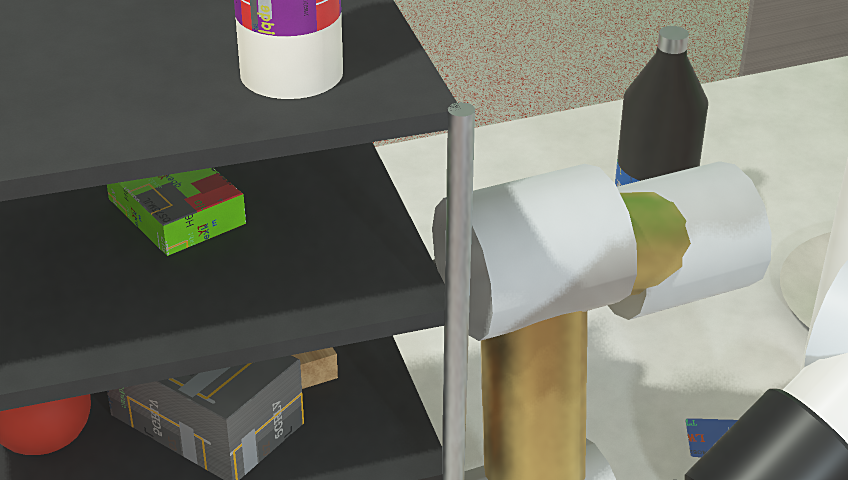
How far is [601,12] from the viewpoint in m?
3.724

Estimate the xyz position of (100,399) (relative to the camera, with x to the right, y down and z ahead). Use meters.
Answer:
(-0.233, 0.115, 1.040)

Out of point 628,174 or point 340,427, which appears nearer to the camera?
point 340,427

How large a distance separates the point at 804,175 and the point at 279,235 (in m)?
1.033

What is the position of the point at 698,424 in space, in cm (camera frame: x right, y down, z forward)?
(27.6, 18.5, 145.1)

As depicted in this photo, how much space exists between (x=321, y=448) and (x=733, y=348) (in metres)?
0.678

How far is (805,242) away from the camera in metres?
1.670

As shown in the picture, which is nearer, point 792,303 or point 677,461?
point 677,461

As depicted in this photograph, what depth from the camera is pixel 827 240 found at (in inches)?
65.99

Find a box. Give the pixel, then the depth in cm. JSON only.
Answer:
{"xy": [180, 207], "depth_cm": 93.9}

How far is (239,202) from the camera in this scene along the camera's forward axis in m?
0.954

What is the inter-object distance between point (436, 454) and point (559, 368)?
0.105 meters

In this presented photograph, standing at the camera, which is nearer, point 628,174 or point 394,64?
point 394,64

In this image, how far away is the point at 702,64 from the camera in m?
3.509

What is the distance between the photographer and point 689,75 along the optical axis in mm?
1474

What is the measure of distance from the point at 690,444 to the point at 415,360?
11.80 inches

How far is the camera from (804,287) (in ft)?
5.292

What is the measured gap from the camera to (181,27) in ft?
2.913
